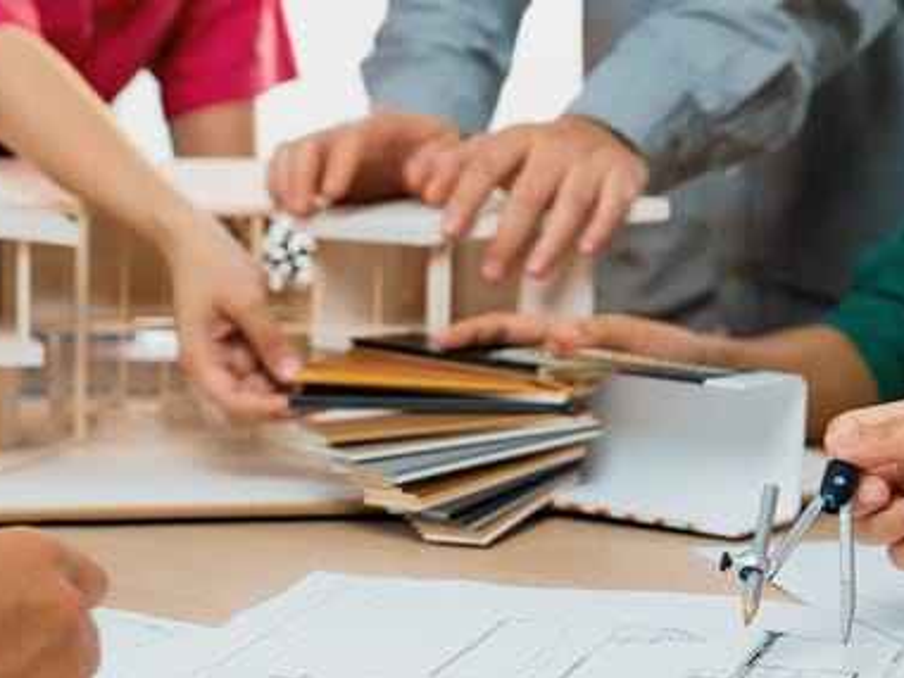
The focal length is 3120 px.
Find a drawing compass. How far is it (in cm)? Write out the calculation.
Location: (776, 557)
Opposite edges: (741, 619), (859, 469)
Apparent size = sqrt((859 - 741)^2 + (619 - 469)^2) = 191 px
Physical size: about 10.4 cm
Depth = focal length * physical size / apparent size = 3120 * 10.4 / 191 = 169.9 cm
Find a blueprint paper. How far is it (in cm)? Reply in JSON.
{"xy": [605, 660], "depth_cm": 165.2}
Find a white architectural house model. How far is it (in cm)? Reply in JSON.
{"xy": [58, 329], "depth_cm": 227.2}
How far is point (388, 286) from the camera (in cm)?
229.3
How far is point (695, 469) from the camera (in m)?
2.07
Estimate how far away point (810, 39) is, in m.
2.60
